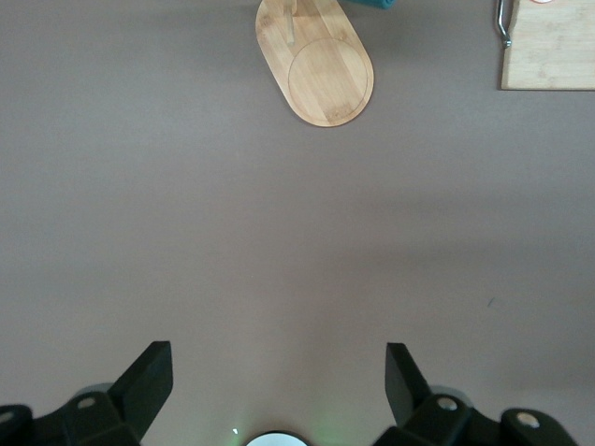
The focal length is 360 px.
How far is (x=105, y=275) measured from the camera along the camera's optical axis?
624 mm

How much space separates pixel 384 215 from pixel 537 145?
0.872 feet

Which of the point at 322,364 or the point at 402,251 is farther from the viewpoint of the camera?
the point at 322,364

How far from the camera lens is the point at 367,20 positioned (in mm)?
542

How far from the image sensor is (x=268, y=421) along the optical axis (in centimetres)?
67.4

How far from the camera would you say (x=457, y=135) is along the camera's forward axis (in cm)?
57.1

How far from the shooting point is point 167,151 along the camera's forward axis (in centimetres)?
58.3

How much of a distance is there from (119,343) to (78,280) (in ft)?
0.435

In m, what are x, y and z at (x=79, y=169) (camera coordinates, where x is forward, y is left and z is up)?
(0.590, 0.355, 0.087)

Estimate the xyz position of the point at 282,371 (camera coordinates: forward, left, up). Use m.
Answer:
(0.654, 0.028, -0.270)

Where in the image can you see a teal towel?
(373, 2)

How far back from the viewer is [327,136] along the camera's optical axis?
0.575 metres

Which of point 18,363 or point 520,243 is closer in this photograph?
point 520,243

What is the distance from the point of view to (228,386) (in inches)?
26.03

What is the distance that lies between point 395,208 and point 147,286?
44.2 centimetres

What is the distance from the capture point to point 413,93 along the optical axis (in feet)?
1.840

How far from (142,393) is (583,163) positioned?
2.308ft
